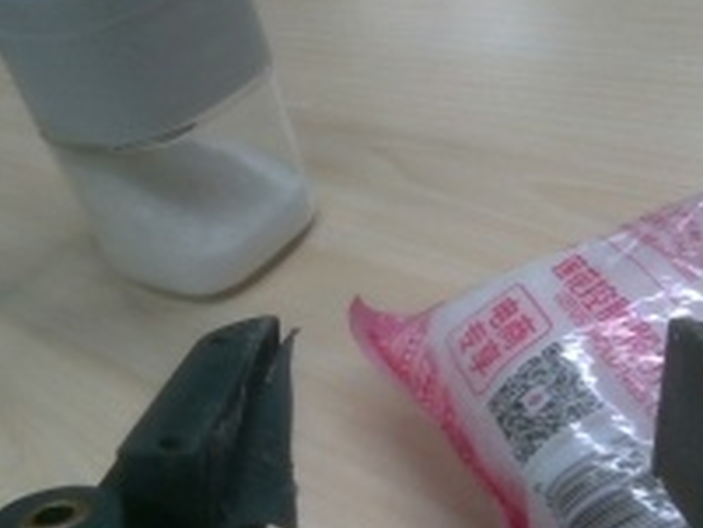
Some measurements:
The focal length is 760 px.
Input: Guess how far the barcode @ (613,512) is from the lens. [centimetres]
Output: 13.0 cm
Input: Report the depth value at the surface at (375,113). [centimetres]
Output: 37.8 cm
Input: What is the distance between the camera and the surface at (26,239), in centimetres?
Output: 35.7 cm
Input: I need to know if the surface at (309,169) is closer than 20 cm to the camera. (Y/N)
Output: N
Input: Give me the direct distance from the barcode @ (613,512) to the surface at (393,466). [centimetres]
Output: 8.4 cm
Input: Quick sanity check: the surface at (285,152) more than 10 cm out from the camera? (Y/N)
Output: Y
